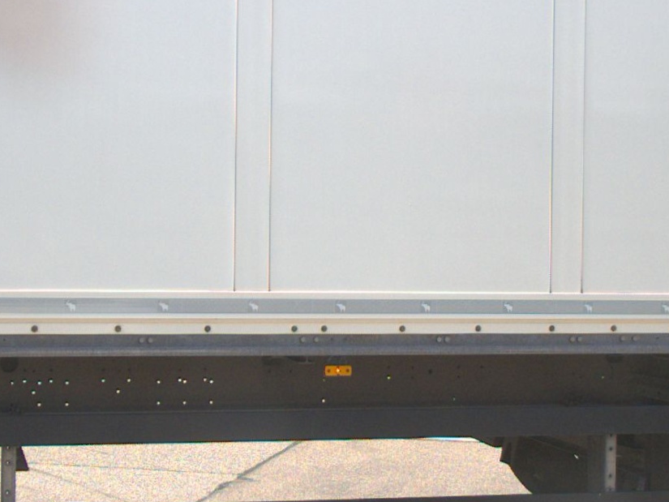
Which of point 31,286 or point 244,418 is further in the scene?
point 244,418

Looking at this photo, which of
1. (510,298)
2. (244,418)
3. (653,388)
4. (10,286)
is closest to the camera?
(10,286)

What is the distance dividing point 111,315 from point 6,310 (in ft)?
1.51

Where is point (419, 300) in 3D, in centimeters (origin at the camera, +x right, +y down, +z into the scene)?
(31, 17, 479)

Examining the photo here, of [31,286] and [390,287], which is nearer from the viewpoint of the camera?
[31,286]

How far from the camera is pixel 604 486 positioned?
7.26 metres

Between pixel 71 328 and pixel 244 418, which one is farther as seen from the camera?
pixel 244 418

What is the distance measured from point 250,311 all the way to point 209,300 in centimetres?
15

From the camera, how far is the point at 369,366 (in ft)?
15.9

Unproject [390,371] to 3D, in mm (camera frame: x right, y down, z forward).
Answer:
(203, 420, 4820)

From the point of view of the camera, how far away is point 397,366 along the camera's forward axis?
481 cm

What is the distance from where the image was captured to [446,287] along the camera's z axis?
5.18 metres

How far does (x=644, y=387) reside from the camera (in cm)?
542

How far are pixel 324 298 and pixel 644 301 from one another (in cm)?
126

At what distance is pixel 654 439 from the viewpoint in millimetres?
5701

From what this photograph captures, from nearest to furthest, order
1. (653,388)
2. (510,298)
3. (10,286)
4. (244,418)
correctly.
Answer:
(10,286), (510,298), (653,388), (244,418)

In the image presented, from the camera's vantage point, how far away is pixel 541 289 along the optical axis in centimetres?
528

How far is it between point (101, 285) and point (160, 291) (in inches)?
8.9

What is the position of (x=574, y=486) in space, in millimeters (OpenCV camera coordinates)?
(1323, 1242, 7353)

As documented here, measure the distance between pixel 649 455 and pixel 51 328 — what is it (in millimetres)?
2731

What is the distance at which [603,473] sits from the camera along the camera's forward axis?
24.0 ft

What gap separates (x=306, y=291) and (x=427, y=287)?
0.50 meters

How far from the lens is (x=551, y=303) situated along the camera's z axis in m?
4.95
